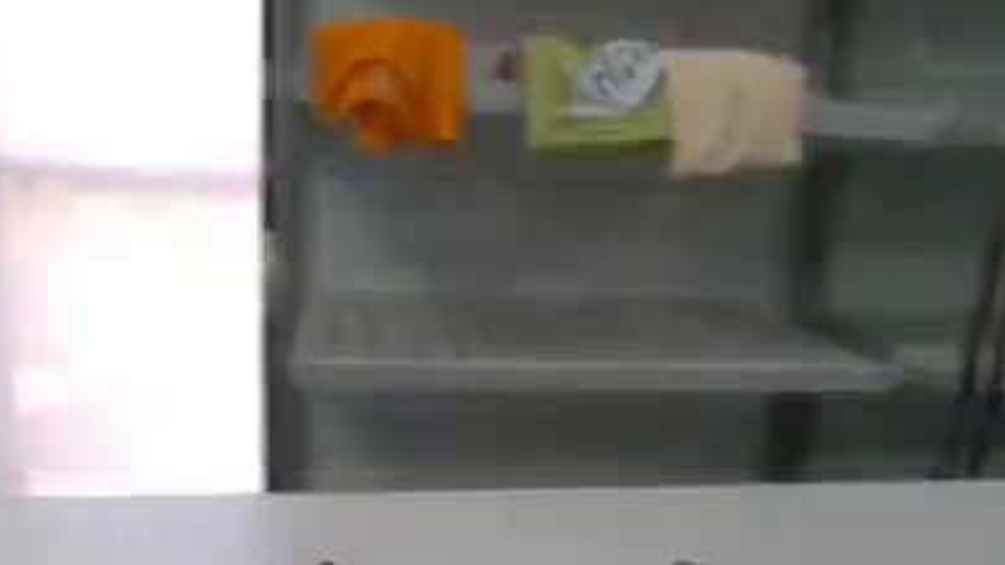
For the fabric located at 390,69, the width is 0.181 m.
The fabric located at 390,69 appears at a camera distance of 1.014 m.
